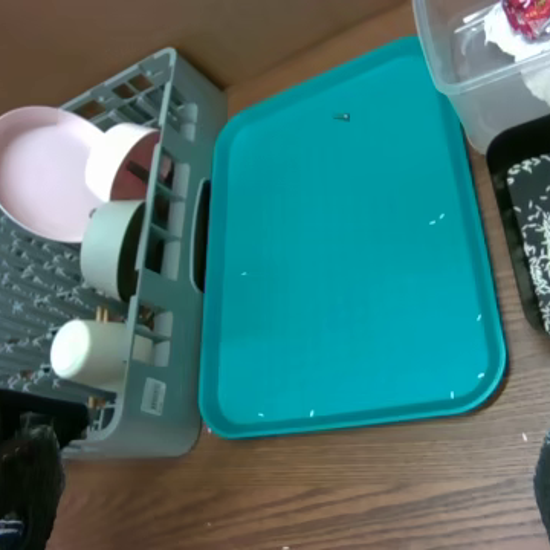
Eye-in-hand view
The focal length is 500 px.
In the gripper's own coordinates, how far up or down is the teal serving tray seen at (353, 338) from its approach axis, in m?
0.177 down
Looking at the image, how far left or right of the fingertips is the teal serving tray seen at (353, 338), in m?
0.051 to the right
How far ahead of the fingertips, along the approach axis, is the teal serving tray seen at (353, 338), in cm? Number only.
32.6
